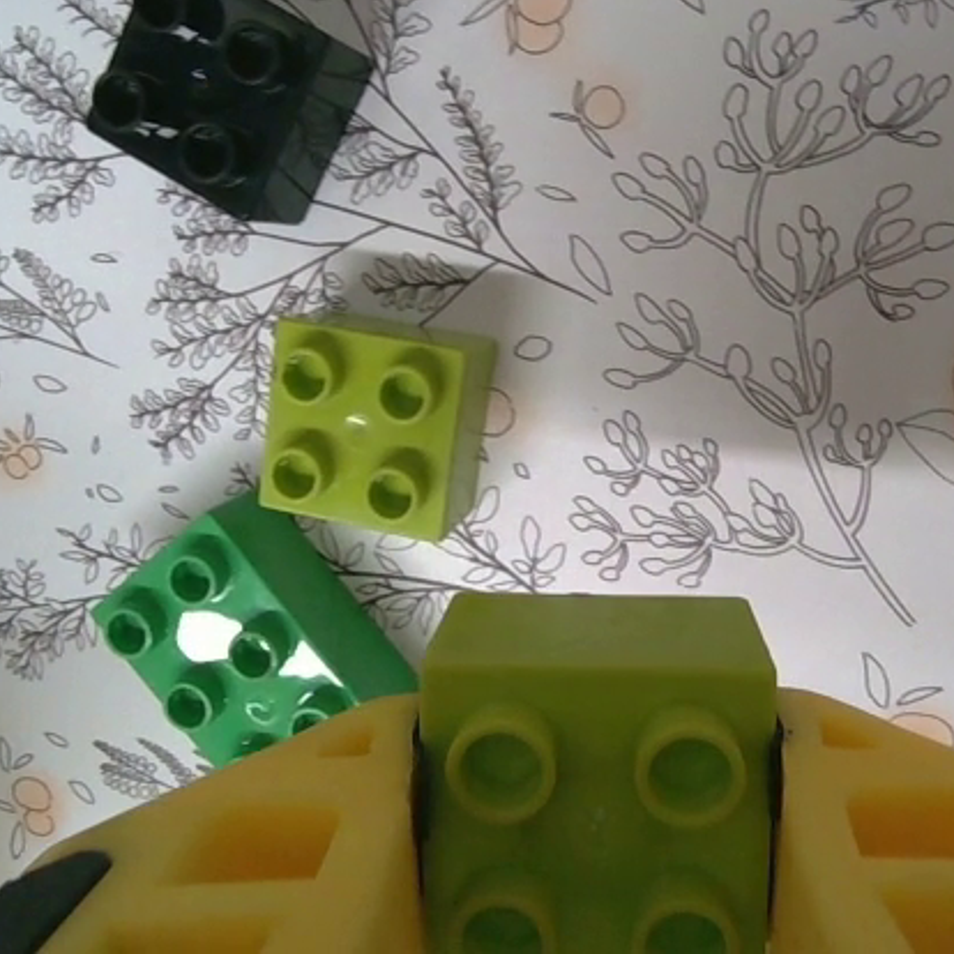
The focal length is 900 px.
Prompt: For my depth test, please say which of the small light green brick at <597, 692> and the dark green brick at <240, 632> is the farther object.
(A) the small light green brick
(B) the dark green brick
Response: (B) the dark green brick

Prompt: What's the camera's distance to the light green square at <379, 425>?
(A) 141 mm
(B) 214 mm
Response: (A) 141 mm

Prompt: Any idea how wide the light green square at <379, 425> is?
(A) 34 mm
(B) 15 mm
(C) 74 mm
(D) 164 mm
Response: (A) 34 mm

Prompt: How much distance separates the camera from the black brick at <231, 81>?
(A) 136 mm
(B) 90 mm
Response: (A) 136 mm

